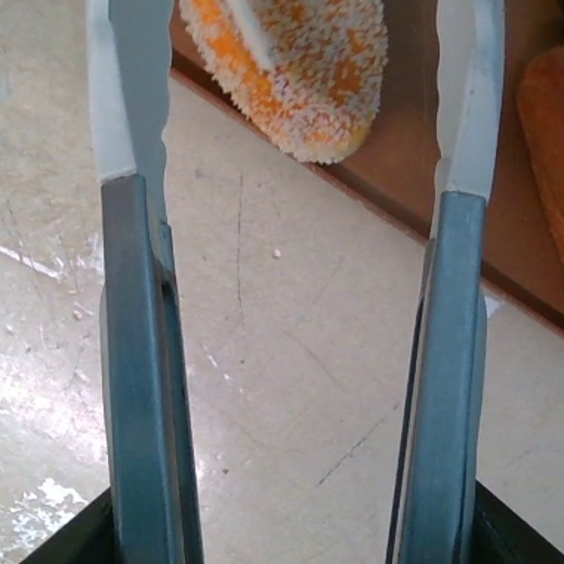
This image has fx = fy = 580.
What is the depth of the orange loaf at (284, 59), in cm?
18.7
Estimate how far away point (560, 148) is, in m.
0.215
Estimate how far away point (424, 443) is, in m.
0.078
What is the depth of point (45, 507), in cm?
24.5
